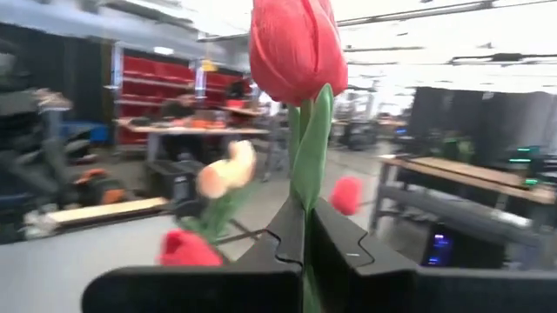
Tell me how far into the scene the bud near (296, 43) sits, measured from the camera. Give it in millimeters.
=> 91 millimeters or so.
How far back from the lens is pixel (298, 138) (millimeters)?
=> 100 millimeters from the camera.
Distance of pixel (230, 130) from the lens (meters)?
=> Roughly 3.508 meters.
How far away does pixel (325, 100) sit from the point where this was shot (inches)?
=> Approximately 3.7 inches.
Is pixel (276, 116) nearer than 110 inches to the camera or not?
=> No.
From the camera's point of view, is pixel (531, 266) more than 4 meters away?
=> No.
